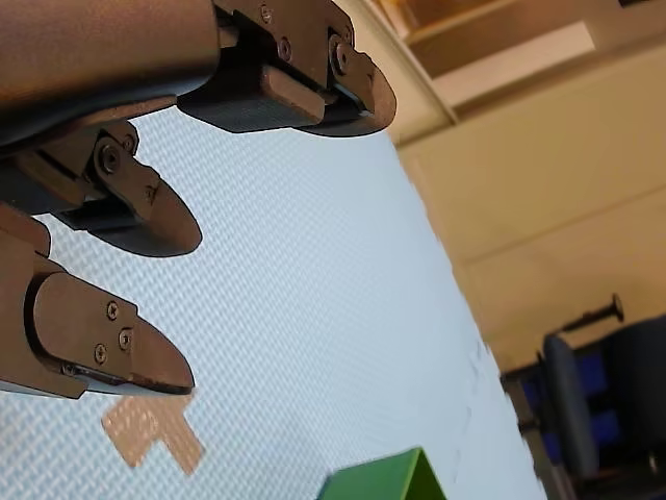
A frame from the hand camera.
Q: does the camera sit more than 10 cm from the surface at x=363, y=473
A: yes
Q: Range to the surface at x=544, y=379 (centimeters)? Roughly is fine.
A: 191 cm
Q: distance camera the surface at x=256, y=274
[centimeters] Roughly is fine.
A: 31 cm
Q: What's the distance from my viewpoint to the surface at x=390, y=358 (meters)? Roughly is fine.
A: 0.41 m
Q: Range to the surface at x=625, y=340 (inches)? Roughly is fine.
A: 80 in
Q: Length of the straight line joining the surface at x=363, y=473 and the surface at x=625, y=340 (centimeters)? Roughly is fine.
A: 204 cm
